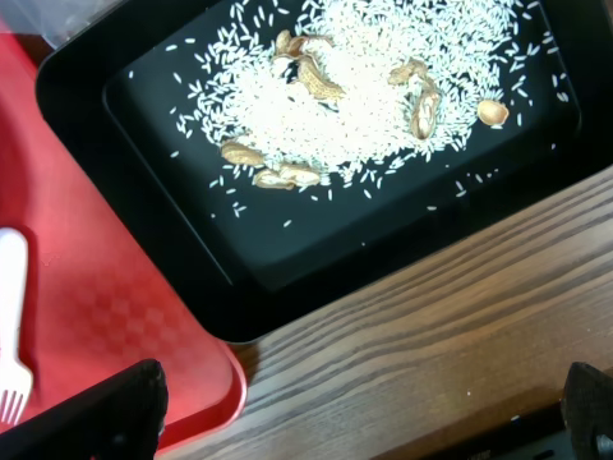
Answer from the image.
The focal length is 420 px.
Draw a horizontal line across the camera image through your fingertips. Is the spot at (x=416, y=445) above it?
No.
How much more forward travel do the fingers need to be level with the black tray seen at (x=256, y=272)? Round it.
Around 0.17 m.
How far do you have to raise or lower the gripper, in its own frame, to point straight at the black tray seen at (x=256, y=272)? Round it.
Down: 0.07 m.
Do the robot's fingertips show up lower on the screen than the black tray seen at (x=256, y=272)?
Yes.
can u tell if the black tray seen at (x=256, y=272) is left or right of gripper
Left.
